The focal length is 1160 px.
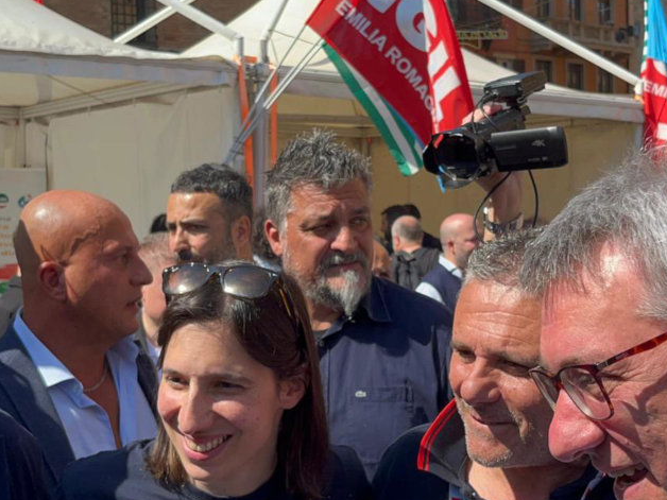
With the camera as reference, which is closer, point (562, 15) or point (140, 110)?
point (140, 110)

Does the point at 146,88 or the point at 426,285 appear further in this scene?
the point at 146,88

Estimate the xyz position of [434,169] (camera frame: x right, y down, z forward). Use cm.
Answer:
(31, -25, 359)

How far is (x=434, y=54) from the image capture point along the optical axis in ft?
21.6

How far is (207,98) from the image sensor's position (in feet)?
26.4

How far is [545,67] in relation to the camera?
3951 centimetres

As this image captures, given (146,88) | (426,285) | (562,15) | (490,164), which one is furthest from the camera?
(562,15)

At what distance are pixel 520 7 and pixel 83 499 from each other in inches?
1555

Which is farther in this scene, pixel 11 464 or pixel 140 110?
pixel 140 110

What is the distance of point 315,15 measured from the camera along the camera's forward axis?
22.5 ft

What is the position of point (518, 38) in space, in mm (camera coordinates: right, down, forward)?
(6296, -7180, 39334)

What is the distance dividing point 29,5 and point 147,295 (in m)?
4.04

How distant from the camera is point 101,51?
24.9 ft

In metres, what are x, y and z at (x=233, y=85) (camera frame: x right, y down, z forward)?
(-0.69, -1.13, 7.92)

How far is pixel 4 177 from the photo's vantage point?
983 cm

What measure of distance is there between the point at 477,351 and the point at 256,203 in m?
5.83

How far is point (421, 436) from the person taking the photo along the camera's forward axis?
8.09ft

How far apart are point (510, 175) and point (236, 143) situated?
4.35m

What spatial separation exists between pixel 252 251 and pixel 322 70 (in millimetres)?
3648

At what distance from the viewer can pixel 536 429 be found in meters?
2.24

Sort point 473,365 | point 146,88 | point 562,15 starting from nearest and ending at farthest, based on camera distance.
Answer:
point 473,365 → point 146,88 → point 562,15

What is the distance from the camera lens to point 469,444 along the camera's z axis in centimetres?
229

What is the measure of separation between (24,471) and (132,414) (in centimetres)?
85
